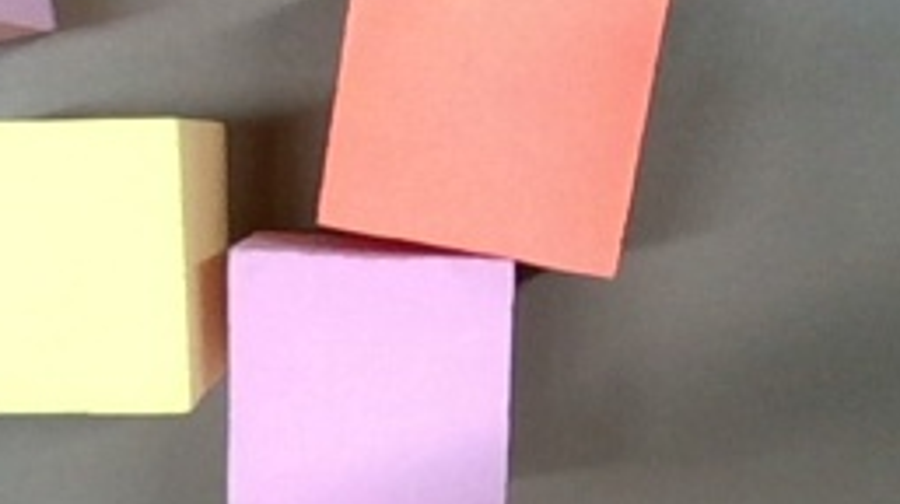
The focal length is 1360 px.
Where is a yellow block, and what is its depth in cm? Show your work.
Pixel: (61, 285)
Edges: (55, 124), (59, 411)
Size in the image = √((59 - 55)² + (411 - 124)²) = 287 px
True size ≈ 5.9 cm
Depth = focal length × true size / size in the image = 1360 × 5.9 / 287 = 28.0 cm
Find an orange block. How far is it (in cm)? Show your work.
Pixel: (495, 75)
Edges: (341, 75), (641, 130)
Size in the image = √((641 - 341)² + (130 - 75)²) = 305 px
True size ≈ 6.2 cm
Depth = focal length × true size / size in the image = 1360 × 6.2 / 305 = 27.6 cm
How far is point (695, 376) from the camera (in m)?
0.35
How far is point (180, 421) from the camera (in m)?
0.35
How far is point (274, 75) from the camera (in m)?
0.33
